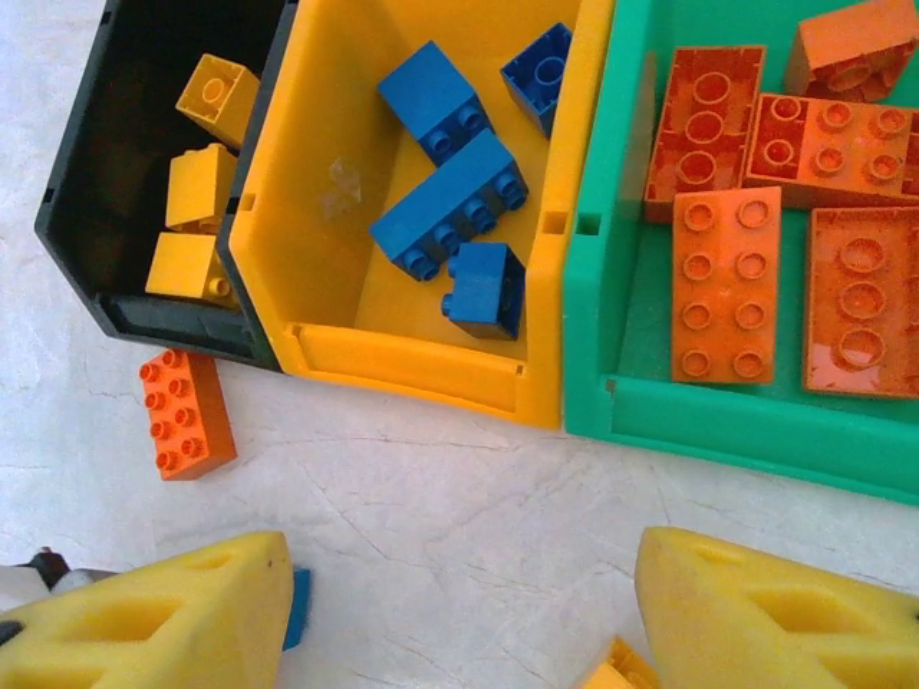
The gripper is lined up with the yellow lego at (x=218, y=96) once it moves 0.118 m left and 0.061 m up.
In the plane perpendicular to the gripper's axis, the tool must move to align with the small blue studded brick at (x=425, y=92) by 0.014 m left and 0.064 m up.
The distance between the camera and the green container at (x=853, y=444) comes out to 0.156 m.
For alignment with the green container, the direction of travel is right.
Relative to where the gripper currently aims, the yellow-orange bin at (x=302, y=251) lies 0.062 m left and 0.007 m up.
The estimated depth of the small blue studded brick at (x=425, y=92) from the camera is 0.240 m.
